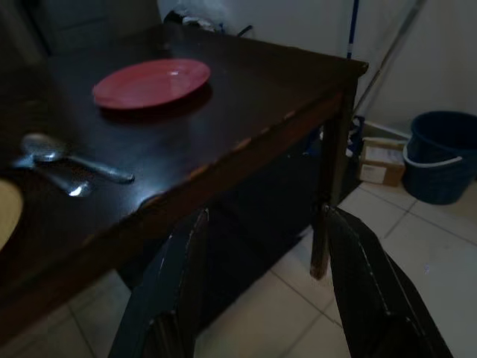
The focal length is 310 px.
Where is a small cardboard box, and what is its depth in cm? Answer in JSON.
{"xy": [382, 160], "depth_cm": 115.3}
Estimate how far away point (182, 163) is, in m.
0.356
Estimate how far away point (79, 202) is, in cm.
32.0
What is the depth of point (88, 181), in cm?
34.7
